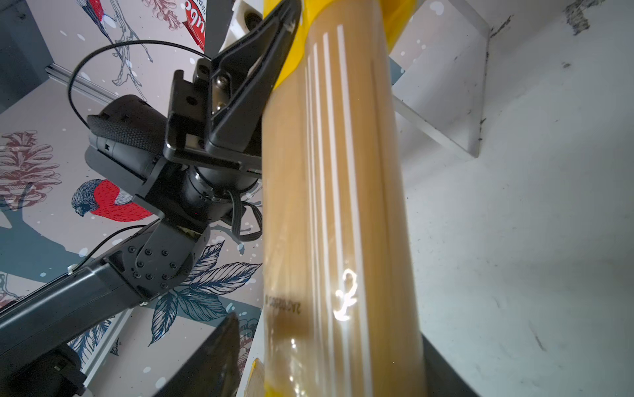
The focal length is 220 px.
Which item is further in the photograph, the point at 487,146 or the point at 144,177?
the point at 487,146

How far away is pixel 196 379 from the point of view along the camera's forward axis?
0.06 metres

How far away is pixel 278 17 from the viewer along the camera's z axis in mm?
115

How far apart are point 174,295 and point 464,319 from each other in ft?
2.60

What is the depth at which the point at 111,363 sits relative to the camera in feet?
1.93

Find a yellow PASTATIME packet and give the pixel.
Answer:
(336, 206)

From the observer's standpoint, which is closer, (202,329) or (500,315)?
(500,315)

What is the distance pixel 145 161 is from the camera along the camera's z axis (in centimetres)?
19.3

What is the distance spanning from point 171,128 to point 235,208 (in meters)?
0.08

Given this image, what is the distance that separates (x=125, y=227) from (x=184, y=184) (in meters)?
0.70

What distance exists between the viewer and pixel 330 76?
0.214 ft

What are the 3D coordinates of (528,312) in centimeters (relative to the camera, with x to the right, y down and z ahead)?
(14.8, 7.6, 15.4)

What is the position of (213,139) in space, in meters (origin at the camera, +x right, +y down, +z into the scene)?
(-0.061, -0.031, 0.131)

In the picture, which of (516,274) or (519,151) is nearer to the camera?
(516,274)

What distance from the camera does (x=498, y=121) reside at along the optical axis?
23.5cm

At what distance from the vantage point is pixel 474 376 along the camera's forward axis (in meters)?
0.17

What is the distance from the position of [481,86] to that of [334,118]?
0.31 m

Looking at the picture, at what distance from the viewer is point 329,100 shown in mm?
64
